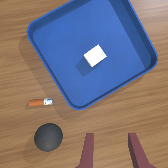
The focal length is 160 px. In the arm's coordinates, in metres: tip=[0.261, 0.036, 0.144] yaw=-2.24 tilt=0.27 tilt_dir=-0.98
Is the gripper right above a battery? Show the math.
Battery: pixel (40, 102)
Going straight down, the gripper lands at: (95, 101)
Offset right in the picture ≈ -0.118 m
Offset up in the picture ≈ -0.002 m
Picture right, in the arm's axes = (cos(yaw), sin(yaw)) = (cos(-2.24), sin(-2.24)) = (-0.620, -0.784)
Picture up, in the arm's axes = (-sin(yaw), cos(yaw)) = (0.784, -0.620)
Move = offset right · picture right + offset up · picture up = -0.118 · (-0.620, -0.784) + (-0.002) · (0.784, -0.620) = (0.072, 0.094) m
Goal = tip + move = (0.261, 0.036) + (0.072, 0.094) = (0.333, 0.130) m
Length of the move = √(0.072² + 0.094²) = 0.118 m
Lined up (within 0.02 m)? 0.118 ≥ 0.02, so no
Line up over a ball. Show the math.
Ball: pixel (48, 137)
Going straight down, the gripper lands at: (95, 101)
Offset right in the picture ≈ -0.095 m
Offset up in the picture ≈ -0.065 m
Picture right, in the arm's axes = (cos(yaw), sin(yaw)) = (cos(-2.24), sin(-2.24)) = (-0.620, -0.784)
Picture up, in the arm's axes = (-sin(yaw), cos(yaw)) = (0.784, -0.620)
Move = offset right · picture right + offset up · picture up = -0.095 · (-0.620, -0.784) + (-0.065) · (0.784, -0.620) = (0.008, 0.115) m
Goal = tip + move = (0.261, 0.036) + (0.008, 0.115) = (0.269, 0.151) m
Length of the move = √(0.008² + 0.115²) = 0.115 m
Already lined up (within 0.02 m)? 0.115 ≥ 0.02, so no
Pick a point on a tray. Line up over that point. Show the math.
Tray: pixel (82, 34)
Going straight down, the gripper lands at: (95, 101)
Offset right in the picture ≈ -0.027 m
Offset up in the picture ≈ 0.148 m
Picture right, in the arm's axes = (cos(yaw), sin(yaw)) = (cos(-2.24), sin(-2.24)) = (-0.620, -0.784)
Picture up, in the arm's axes = (-sin(yaw), cos(yaw)) = (0.784, -0.620)
Move = offset right · picture right + offset up · picture up = -0.027 · (-0.620, -0.784) + 0.148 · (0.784, -0.620) = (0.133, -0.071) m
Goal = tip + move = (0.261, 0.036) + (0.133, -0.071) = (0.394, -0.035) m
Length of the move = √(0.133² + (-0.071)²) = 0.151 m
Already lined up (within 0.02 m)? 0.151 ≥ 0.02, so no
